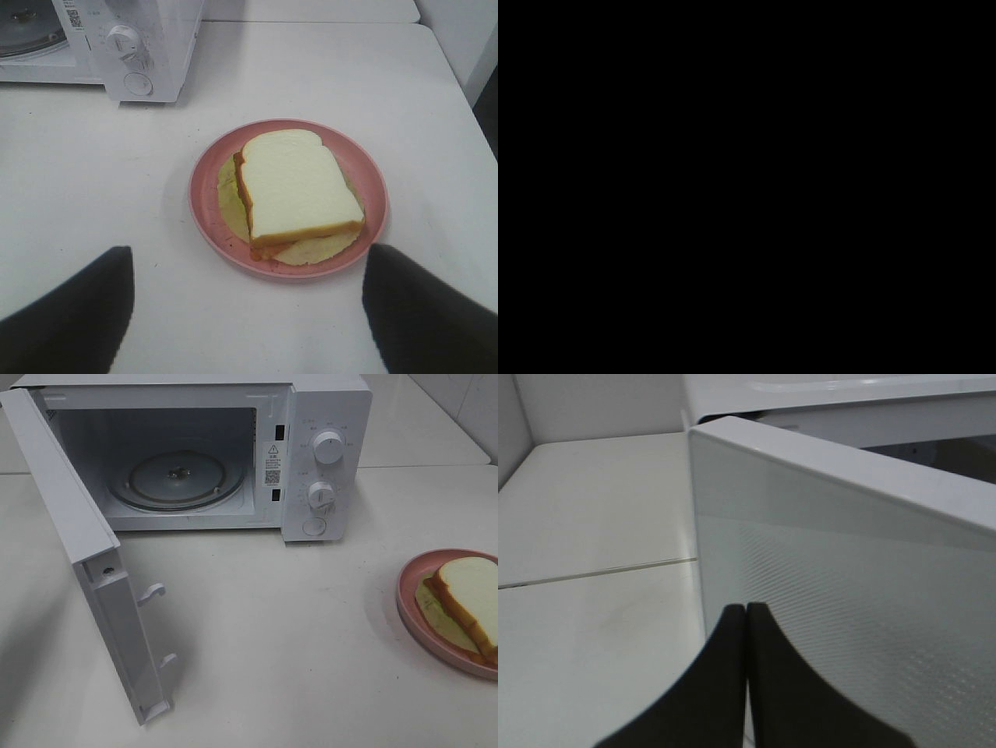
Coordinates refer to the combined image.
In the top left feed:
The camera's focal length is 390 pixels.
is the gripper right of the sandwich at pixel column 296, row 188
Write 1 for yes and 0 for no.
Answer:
0
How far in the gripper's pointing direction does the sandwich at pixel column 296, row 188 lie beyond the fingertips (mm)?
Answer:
Approx. 251 mm.
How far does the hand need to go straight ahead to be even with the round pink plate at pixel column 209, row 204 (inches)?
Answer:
About 11.2 in.
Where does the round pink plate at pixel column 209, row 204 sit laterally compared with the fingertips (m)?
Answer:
0.038 m to the left to line up with the round pink plate at pixel column 209, row 204.
